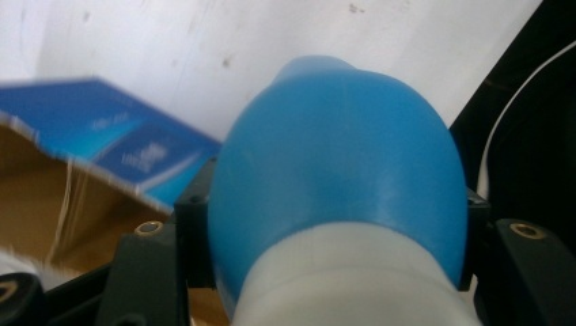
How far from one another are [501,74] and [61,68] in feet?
1.78

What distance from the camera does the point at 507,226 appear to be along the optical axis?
73 millimetres

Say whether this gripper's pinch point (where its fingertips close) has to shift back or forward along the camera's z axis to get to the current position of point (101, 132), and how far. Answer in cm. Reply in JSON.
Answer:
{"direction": "forward", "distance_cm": 13.3}

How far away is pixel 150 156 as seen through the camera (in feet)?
0.83

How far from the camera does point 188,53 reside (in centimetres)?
31.9

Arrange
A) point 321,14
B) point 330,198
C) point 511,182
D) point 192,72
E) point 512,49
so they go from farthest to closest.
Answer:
1. point 511,182
2. point 512,49
3. point 192,72
4. point 321,14
5. point 330,198

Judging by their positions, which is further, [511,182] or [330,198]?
[511,182]

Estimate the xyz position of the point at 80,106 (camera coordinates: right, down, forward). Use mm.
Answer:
(-187, -51, 264)

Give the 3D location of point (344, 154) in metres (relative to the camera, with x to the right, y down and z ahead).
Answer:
(0.013, -0.002, 0.067)

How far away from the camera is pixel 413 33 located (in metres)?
0.30

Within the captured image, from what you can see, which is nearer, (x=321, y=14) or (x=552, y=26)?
(x=321, y=14)

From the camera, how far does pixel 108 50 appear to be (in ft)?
1.06

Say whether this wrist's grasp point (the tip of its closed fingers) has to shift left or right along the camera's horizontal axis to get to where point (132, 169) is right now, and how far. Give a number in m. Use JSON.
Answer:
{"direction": "left", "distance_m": 0.130}

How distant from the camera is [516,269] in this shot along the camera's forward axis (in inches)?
2.39

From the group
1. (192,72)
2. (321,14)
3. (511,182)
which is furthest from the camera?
(511,182)

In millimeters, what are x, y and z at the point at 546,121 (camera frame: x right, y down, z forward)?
(341, -55, 386)

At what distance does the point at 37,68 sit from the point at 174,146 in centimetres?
20.0

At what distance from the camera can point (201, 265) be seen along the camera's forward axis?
0.08 m

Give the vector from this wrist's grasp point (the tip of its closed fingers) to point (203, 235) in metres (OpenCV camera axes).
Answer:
(-0.033, 0.012, -0.033)

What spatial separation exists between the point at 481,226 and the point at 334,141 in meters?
0.05

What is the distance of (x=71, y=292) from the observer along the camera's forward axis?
0.07 meters

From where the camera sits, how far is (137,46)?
0.32 m

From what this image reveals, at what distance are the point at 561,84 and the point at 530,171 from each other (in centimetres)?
11.6

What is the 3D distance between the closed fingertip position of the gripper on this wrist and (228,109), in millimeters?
248

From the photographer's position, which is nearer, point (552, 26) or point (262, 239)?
point (262, 239)

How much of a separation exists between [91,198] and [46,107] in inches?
3.20

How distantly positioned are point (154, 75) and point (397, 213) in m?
0.34
